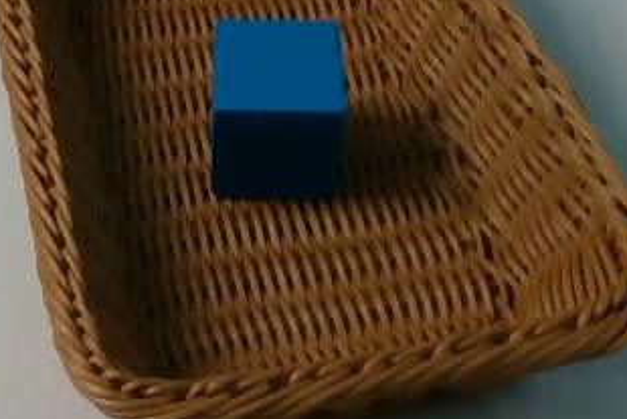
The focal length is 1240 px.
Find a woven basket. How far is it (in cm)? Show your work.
Pixel: (486, 252)
Endpoints: (23, 173), (547, 58)
Span in pixels = sqrt((547 - 23)^2 + (173 - 58)^2) = 536 px
Actual span: about 19.9 cm
Depth = focal length * actual span / span in pixels = 1240 * 19.9 / 536 = 46.0 cm
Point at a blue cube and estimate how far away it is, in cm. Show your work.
Pixel: (280, 69)
Endpoints: (279, 21), (279, 197)
Span in pixels = 197 - 21 = 176 px
Actual span: about 7.0 cm
Depth = focal length * actual span / span in pixels = 1240 * 7.0 / 176 = 49.3 cm
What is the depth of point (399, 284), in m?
0.47
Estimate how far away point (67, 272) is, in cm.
41.4
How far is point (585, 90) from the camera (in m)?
0.55
